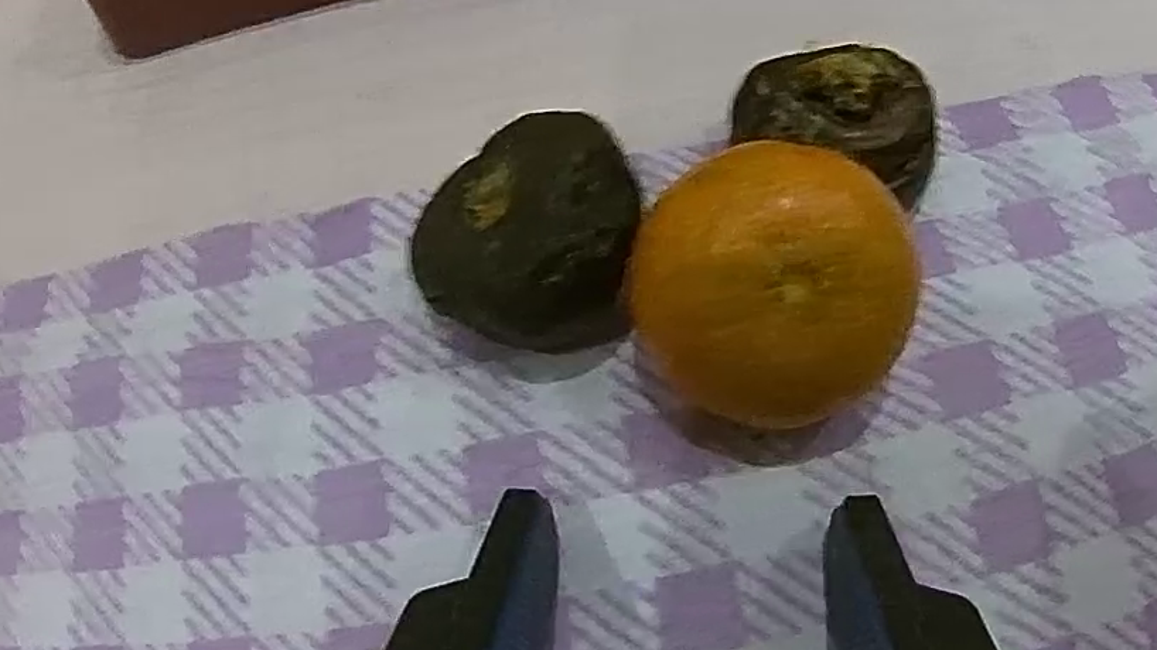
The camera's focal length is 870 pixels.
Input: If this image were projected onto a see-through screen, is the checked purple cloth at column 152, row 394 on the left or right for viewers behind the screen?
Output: right
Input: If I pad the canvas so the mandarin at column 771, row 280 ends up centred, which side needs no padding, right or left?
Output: left
